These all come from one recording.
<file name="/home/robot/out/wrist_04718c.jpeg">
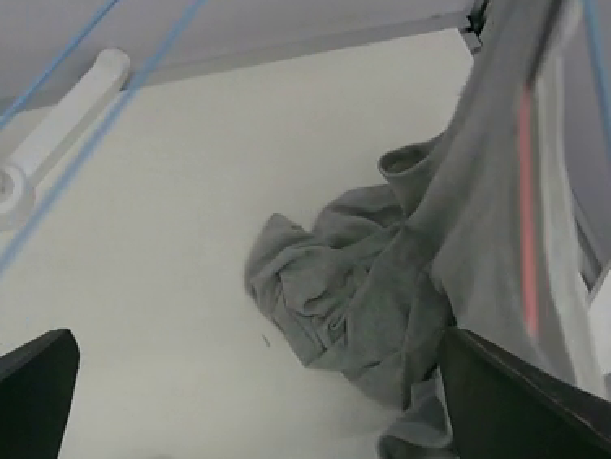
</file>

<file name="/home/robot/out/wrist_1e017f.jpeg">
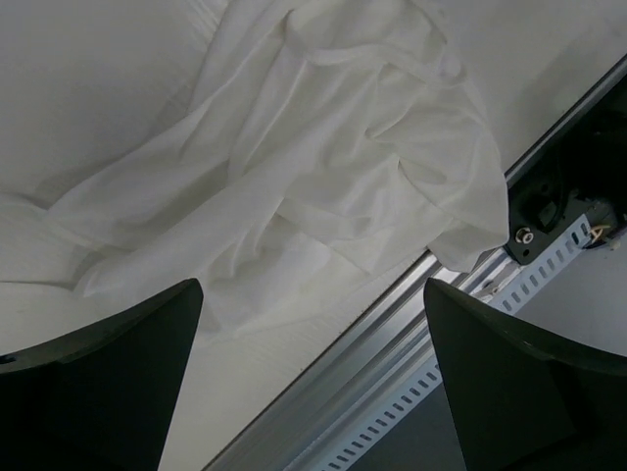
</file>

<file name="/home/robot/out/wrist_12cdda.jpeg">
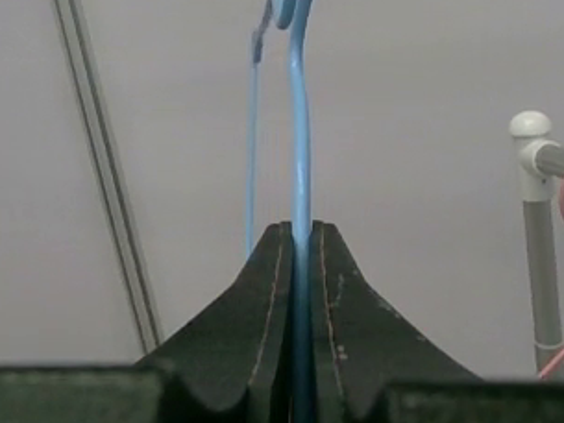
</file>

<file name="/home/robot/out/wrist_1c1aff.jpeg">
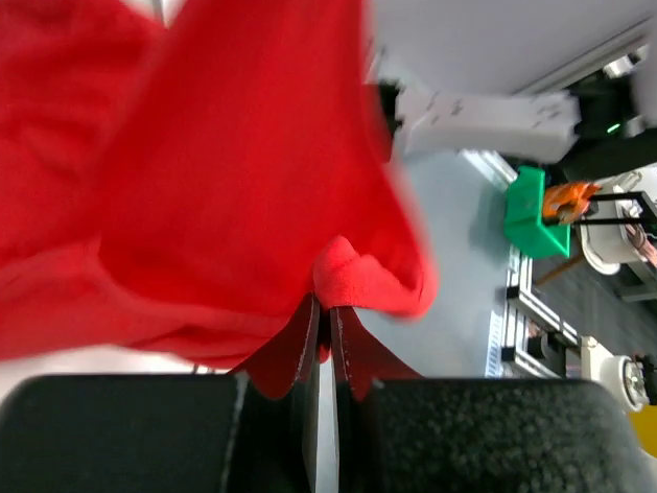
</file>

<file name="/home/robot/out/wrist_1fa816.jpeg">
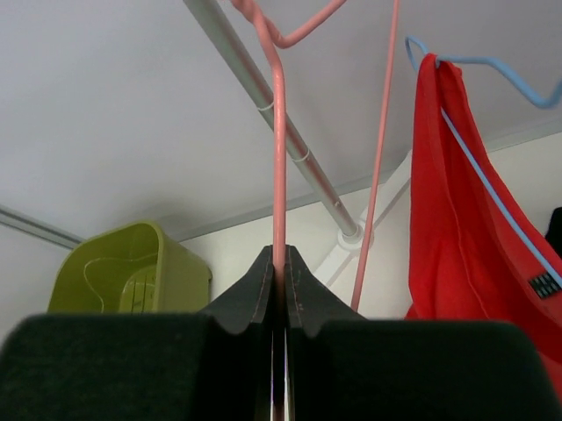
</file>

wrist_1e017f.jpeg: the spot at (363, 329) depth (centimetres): 31.6
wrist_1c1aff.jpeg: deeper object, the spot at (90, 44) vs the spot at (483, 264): spot at (483, 264)
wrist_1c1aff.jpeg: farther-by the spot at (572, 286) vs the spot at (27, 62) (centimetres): 250.4
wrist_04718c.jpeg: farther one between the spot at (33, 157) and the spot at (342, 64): spot at (342, 64)
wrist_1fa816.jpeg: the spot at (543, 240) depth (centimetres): 23.7
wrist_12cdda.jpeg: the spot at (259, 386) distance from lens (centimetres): 7.3
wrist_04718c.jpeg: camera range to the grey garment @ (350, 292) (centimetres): 53.4
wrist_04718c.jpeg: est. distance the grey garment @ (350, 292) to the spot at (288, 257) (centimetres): 5.9
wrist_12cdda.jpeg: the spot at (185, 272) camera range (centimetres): 102.6
